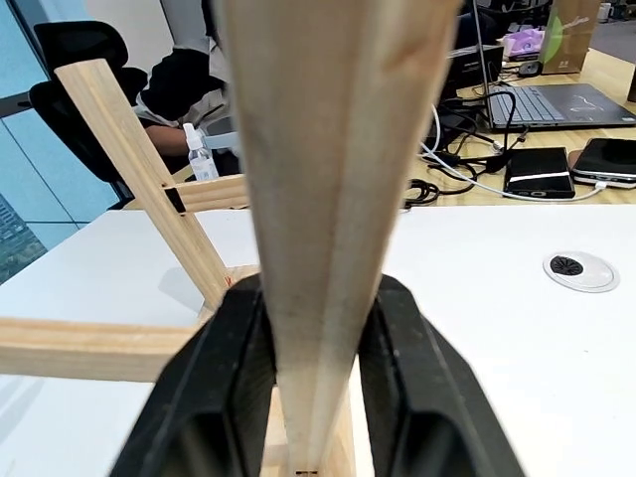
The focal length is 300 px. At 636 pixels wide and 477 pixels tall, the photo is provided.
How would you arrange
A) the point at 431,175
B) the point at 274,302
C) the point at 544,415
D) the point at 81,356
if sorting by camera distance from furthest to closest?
the point at 431,175 > the point at 544,415 > the point at 81,356 > the point at 274,302

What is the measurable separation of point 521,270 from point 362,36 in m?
0.329

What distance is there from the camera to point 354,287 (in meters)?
0.062

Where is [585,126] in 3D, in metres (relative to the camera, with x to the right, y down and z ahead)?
(0.501, -0.244, 0.561)

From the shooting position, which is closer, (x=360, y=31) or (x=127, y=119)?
(x=360, y=31)

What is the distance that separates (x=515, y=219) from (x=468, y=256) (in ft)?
0.313

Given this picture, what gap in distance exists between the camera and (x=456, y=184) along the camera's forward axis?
1.548ft

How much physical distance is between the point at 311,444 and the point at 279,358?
60mm

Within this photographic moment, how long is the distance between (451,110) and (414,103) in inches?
30.82

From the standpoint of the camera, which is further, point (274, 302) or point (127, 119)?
point (127, 119)

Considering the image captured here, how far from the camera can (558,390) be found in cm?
20.8

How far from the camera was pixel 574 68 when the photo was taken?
2.937 feet

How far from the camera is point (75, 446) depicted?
9.31 inches

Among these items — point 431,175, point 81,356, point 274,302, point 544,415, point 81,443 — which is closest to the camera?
point 274,302

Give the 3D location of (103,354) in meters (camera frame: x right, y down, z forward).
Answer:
(-0.081, 0.037, 0.115)

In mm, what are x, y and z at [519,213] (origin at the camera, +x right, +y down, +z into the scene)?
(248, -54, 373)

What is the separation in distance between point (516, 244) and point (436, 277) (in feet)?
0.332

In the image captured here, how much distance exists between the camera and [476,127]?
62.4 centimetres

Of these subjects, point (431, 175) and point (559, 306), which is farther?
point (431, 175)

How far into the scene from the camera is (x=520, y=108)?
65.8 centimetres

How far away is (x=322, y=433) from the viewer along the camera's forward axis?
10.9 centimetres

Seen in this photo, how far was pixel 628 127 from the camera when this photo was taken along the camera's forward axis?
1.745 ft

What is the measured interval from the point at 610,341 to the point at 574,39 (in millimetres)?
1066
